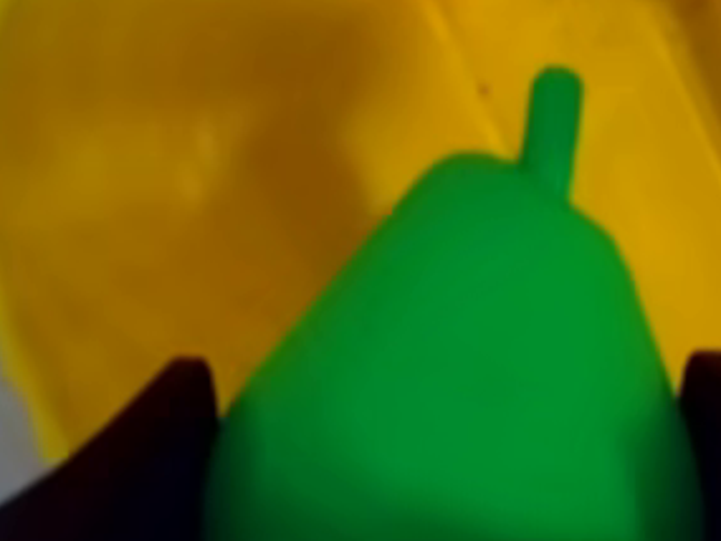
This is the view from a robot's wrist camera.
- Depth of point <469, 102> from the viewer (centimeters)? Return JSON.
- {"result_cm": 24.5}
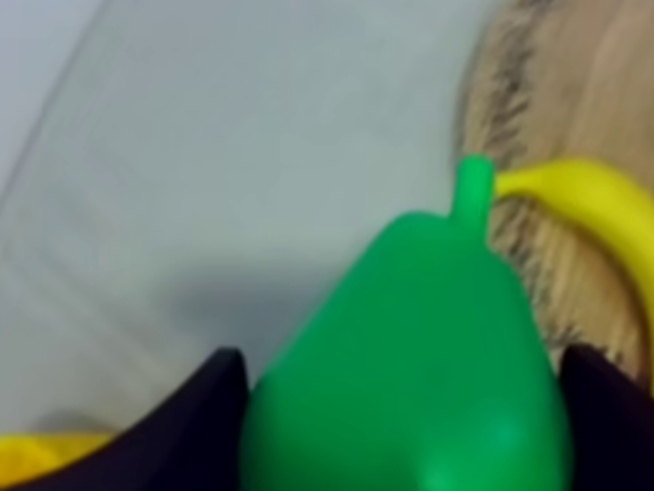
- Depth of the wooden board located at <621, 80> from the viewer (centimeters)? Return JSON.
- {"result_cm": 31.9}
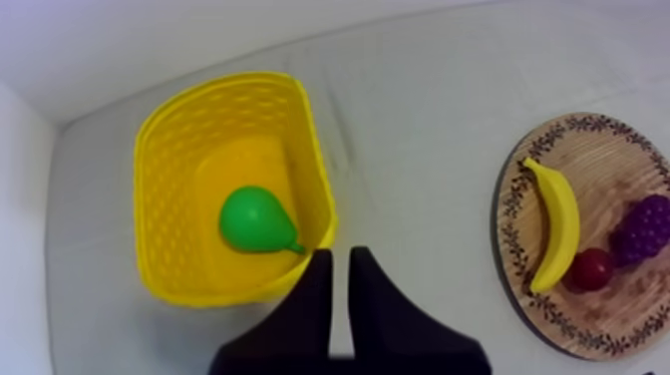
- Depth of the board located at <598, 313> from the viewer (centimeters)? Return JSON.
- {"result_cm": 35.7}
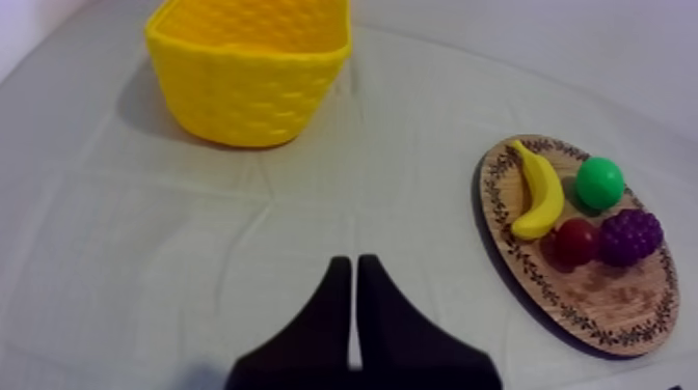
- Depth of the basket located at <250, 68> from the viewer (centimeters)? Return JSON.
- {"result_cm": 31.5}
